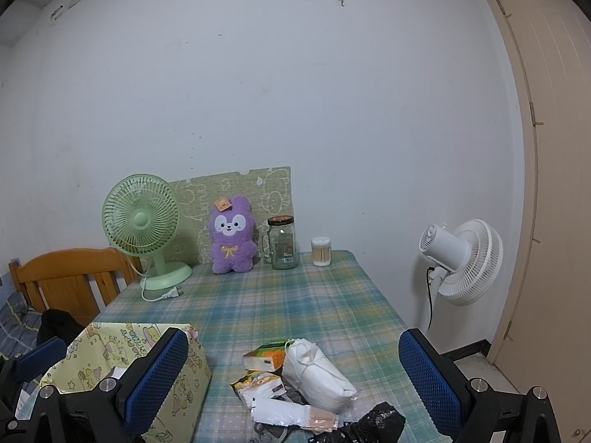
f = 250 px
- the purple plush toy span across: 0.12 meters
- real length of the purple plush toy: 0.18 meters
- closer to viewer the white drawstring pouch vs the white fan seen at (467, 254): the white drawstring pouch
- the patterned board seen at (266, 187) depth: 0.75 meters
- 3D distance between the patterned board seen at (266, 187) and the white fan seen at (467, 254): 0.65 meters
